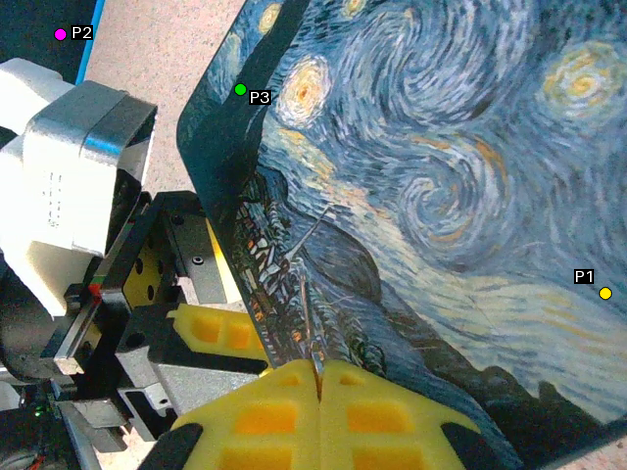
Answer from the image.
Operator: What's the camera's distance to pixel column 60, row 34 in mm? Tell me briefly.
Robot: Close to 565 mm.
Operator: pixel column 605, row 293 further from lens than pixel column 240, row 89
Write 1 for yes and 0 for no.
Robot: 0
